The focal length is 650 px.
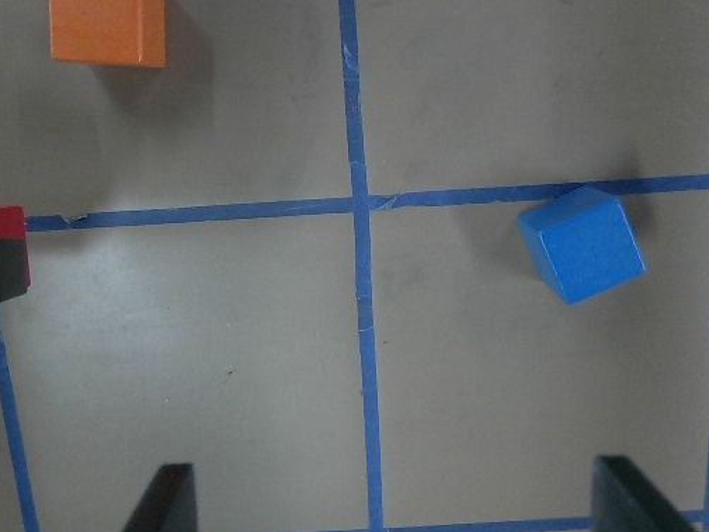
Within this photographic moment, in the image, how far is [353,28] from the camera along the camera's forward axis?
15.25 inches

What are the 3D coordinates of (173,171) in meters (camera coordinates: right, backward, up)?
(-0.114, -0.407, 0.059)

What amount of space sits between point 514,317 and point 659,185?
0.123 meters

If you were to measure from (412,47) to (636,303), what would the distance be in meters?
0.222

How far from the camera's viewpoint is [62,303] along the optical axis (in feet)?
1.402

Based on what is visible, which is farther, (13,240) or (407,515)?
(407,515)

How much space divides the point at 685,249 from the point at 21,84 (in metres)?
0.431

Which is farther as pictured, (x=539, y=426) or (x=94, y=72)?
(x=539, y=426)

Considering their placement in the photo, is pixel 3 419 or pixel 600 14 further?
pixel 3 419

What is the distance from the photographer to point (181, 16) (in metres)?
0.384

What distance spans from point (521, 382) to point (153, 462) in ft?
0.849

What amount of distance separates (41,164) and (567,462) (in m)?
0.403

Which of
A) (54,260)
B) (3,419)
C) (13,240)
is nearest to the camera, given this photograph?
(13,240)

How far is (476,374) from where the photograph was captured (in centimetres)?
44.4

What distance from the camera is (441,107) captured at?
0.400 metres

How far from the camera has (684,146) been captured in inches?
16.08

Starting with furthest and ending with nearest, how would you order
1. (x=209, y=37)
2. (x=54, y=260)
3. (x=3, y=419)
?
(x=3, y=419) → (x=54, y=260) → (x=209, y=37)

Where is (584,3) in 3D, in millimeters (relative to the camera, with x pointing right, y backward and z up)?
(137, -386, 157)

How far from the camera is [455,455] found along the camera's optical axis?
1.507ft

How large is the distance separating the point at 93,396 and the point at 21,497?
96 mm

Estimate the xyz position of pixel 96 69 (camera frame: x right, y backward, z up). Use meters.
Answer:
(-0.158, -0.391, 0.120)

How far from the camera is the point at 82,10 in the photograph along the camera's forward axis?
337 millimetres

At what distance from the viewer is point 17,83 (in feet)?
1.286
